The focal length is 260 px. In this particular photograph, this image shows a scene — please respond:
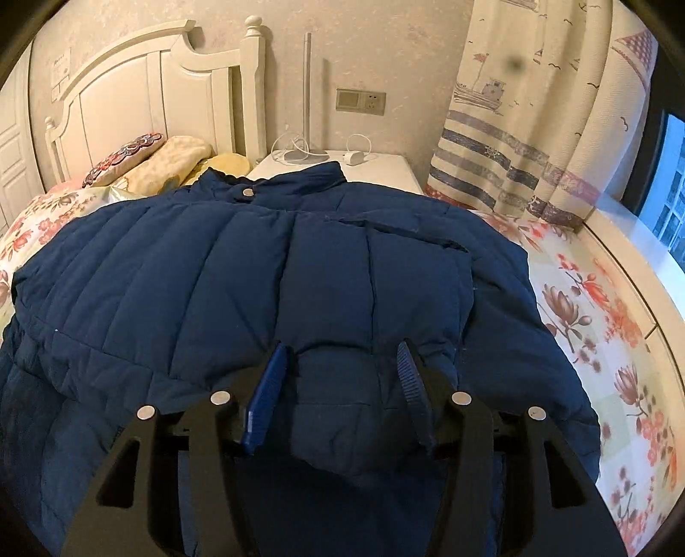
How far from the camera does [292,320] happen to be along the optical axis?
0.120m

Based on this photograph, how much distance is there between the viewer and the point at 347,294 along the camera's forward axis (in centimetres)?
12.9

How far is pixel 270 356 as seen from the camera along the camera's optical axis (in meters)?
0.096

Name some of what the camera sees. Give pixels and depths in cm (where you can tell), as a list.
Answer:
- navy padded jacket [274, 274]: 13.4 cm
- floral bed [599, 300]

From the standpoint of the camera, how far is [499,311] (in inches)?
5.34

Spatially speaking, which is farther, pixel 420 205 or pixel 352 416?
pixel 420 205

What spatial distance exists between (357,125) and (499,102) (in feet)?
1.660

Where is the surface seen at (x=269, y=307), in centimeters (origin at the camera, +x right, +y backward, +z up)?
(-3.6, -12.3, -1.2)

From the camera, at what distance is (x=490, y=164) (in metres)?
0.552

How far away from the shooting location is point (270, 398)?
0.083 metres

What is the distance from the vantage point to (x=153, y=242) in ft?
0.478

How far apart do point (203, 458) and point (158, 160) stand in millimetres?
912

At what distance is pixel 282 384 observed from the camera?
10.2cm

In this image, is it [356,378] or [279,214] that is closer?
[356,378]

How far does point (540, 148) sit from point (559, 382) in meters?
0.486

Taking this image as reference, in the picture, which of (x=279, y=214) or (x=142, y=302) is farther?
(x=279, y=214)

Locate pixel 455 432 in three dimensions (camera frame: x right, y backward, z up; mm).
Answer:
(31, -62, -42)

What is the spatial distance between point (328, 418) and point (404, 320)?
5.6 cm
